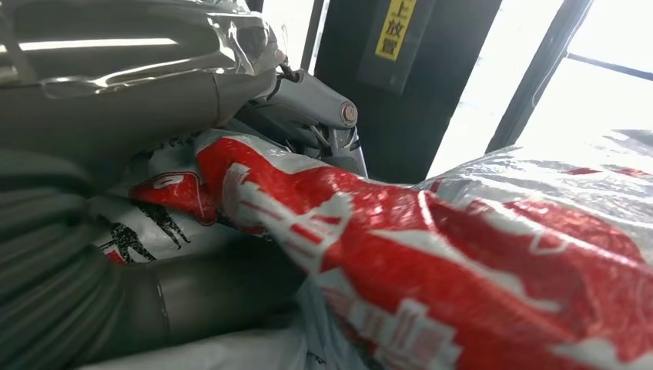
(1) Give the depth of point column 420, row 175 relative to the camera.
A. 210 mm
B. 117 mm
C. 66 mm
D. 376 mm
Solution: D
